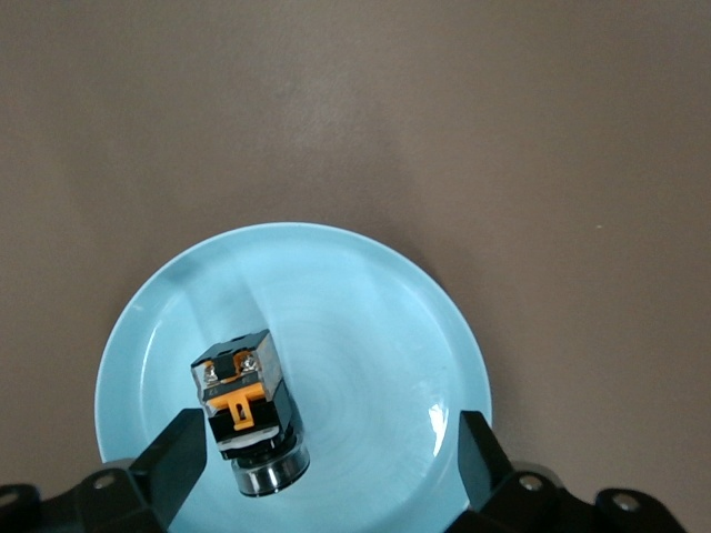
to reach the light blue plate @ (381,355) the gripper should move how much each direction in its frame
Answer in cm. Right by 2.2 cm, up by 1.5 cm, forward by 5.3 cm
